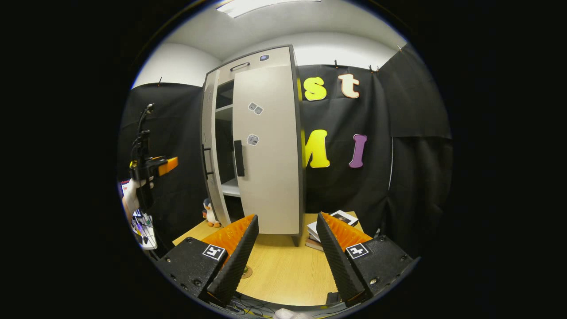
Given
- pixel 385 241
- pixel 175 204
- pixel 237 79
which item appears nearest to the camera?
pixel 385 241

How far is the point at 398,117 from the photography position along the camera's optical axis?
28.02 inches

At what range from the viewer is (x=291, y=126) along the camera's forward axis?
0.487 meters

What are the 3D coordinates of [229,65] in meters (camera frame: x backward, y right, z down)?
(-0.519, -0.282, -0.571)

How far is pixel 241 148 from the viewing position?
1.606ft

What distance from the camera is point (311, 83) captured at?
0.947m

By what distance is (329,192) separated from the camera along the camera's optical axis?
100.5 centimetres

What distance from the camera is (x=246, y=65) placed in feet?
1.631

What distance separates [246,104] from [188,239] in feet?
1.710

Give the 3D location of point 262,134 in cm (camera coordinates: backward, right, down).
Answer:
(-49.3, -7.9, -11.7)

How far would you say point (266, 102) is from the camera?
475 mm

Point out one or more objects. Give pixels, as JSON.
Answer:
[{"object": "small round brown disc", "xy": [248, 272]}, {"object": "table", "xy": [283, 274]}]

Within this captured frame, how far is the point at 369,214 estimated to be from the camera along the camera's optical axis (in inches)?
36.45

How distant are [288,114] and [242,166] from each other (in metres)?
0.271

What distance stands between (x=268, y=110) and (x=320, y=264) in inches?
29.14

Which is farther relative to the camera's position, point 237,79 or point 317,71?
point 317,71

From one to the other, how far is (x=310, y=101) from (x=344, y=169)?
2.075 feet

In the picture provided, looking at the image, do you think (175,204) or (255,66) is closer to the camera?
(255,66)
